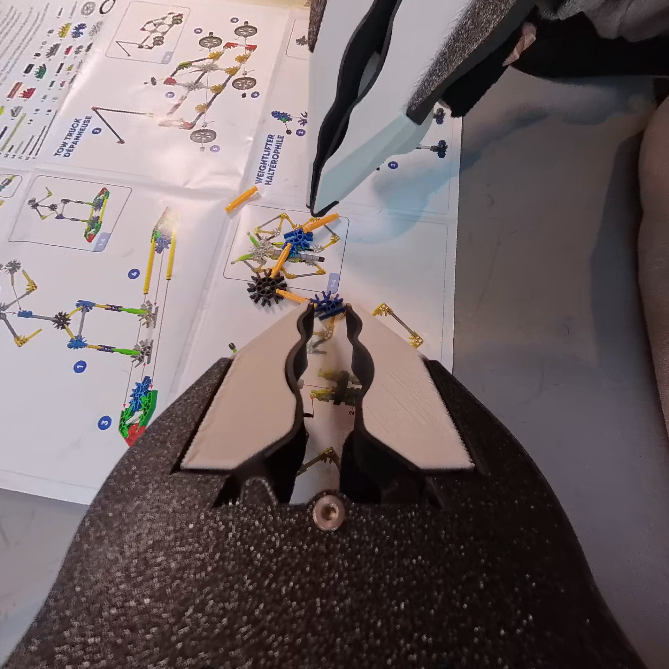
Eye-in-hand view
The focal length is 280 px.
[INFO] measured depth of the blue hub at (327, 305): 162 mm
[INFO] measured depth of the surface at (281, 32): 233 mm
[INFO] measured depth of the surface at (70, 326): 161 mm
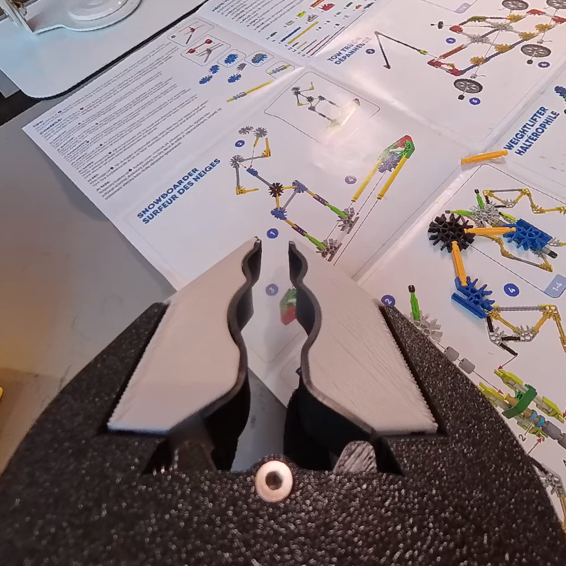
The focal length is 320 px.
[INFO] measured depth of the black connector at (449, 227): 176 mm
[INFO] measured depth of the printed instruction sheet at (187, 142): 228 mm
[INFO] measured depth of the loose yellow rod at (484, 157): 192 mm
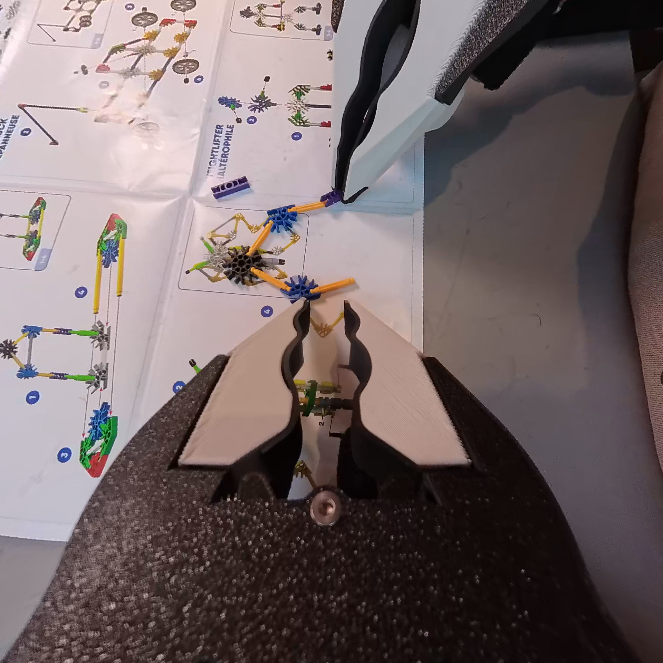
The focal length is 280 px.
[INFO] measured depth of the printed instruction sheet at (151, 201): 172 mm
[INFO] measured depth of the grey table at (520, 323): 152 mm
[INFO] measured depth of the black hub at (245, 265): 160 mm
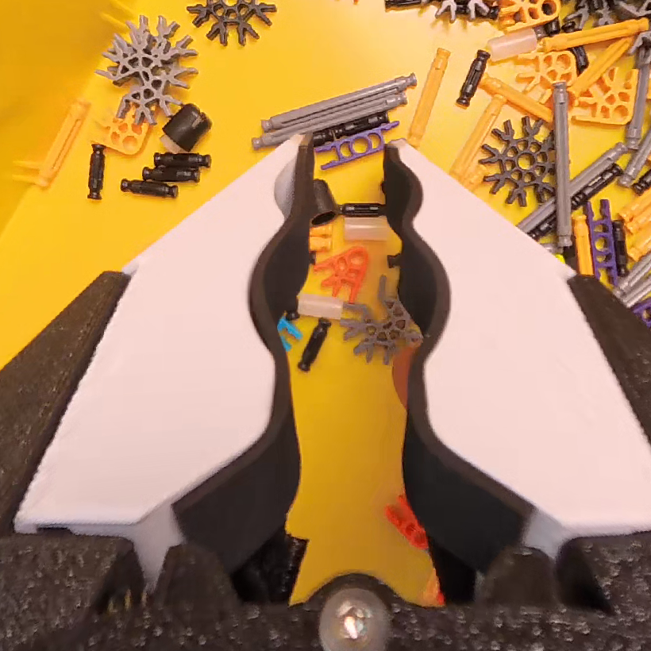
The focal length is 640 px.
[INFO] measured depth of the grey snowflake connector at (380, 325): 170 mm
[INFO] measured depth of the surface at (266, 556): 191 mm
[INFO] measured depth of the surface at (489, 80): 152 mm
